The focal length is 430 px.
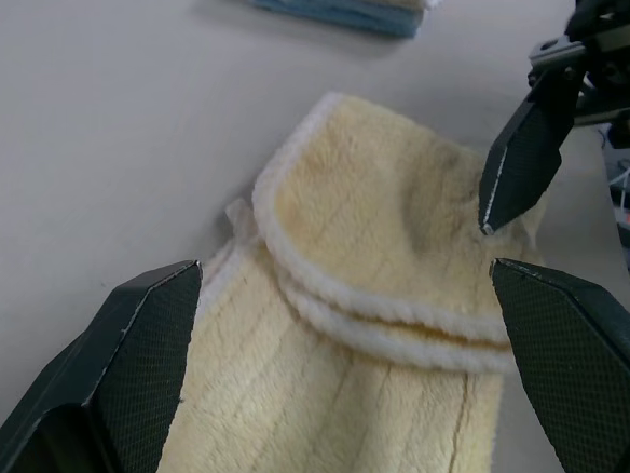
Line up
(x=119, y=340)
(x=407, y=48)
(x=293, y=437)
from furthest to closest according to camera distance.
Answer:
1. (x=407, y=48)
2. (x=293, y=437)
3. (x=119, y=340)

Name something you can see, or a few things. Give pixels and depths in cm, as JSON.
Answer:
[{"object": "towel", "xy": [373, 301], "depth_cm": 14.8}]

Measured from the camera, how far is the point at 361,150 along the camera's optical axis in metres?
0.200

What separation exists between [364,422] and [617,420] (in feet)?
0.269

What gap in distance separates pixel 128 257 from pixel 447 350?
13.0cm

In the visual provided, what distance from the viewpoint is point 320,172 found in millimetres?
189

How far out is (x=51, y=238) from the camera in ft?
0.580

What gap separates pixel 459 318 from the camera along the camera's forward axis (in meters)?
0.150

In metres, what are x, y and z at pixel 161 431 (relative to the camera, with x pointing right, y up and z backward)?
(-0.027, -0.035, -0.074)

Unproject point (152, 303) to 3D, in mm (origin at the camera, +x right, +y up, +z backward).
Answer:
(-29, -12, -74)

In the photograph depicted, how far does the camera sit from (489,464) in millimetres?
131

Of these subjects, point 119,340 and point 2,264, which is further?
point 2,264

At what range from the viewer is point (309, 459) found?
0.122 meters

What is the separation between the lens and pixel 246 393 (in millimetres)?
132

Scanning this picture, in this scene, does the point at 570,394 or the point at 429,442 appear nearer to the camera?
the point at 570,394

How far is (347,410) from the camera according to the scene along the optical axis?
0.133m

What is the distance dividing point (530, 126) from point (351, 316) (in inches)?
3.98

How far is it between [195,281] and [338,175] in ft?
0.348
